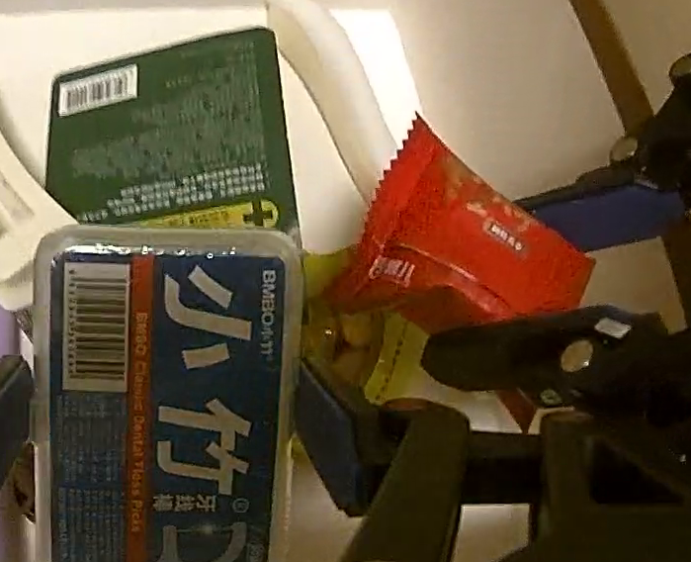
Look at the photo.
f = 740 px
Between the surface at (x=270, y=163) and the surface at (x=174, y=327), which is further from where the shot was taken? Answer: surface at (x=270, y=163)
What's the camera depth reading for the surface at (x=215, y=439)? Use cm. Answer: 13.5
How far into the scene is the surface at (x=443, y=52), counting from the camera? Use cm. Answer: 28.4
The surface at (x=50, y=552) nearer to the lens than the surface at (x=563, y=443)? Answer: No.
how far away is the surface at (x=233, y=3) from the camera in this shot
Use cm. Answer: 29.1
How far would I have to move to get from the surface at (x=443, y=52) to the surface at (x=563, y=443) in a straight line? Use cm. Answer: 22.1
